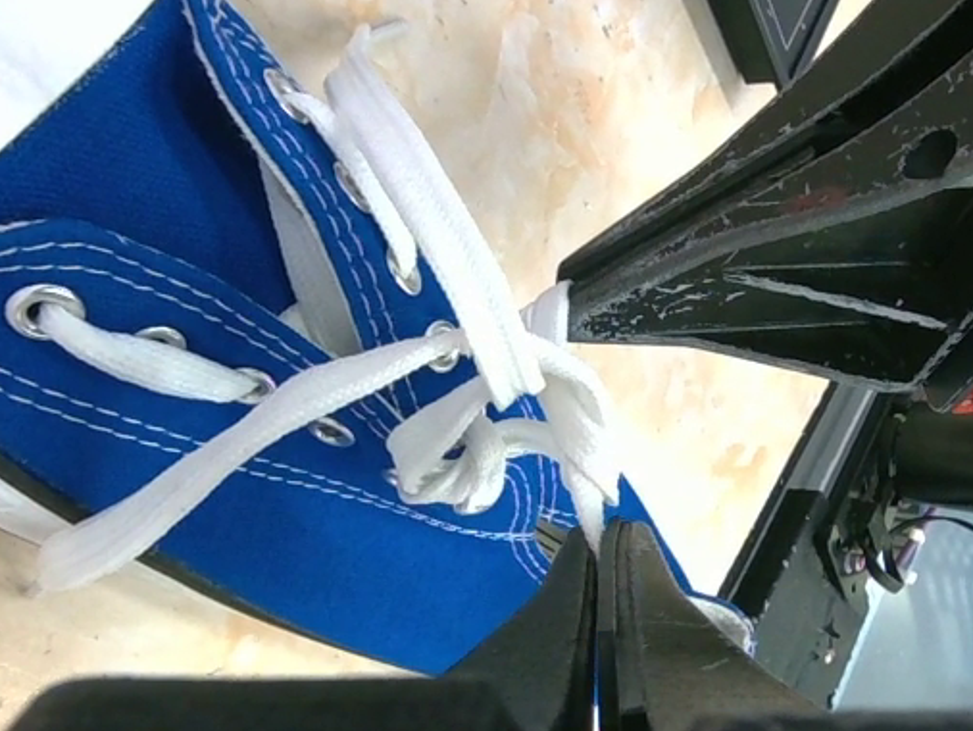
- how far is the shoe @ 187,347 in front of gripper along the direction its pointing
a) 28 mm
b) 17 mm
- b
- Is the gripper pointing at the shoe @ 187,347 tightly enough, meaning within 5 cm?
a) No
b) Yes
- a
